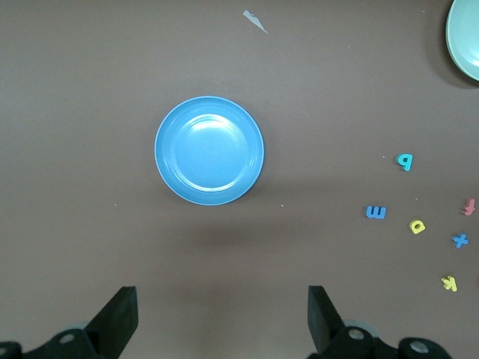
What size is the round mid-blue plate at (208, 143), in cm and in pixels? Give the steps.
Actual span: about 19.7 cm
Edge pixels: (209, 96), (209, 205)
Span in the image = 205 - 96 = 109 px
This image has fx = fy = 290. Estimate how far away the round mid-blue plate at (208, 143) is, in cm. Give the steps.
Distance from the camera = focal length * actual span / span in the image = 290 * 19.7 / 109 = 52.4 cm
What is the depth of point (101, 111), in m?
0.53
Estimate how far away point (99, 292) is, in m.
0.60
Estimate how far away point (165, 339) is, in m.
0.62
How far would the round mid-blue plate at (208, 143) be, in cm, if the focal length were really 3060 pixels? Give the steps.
Distance from the camera = focal length * actual span / span in the image = 3060 * 19.7 / 109 = 553.0 cm
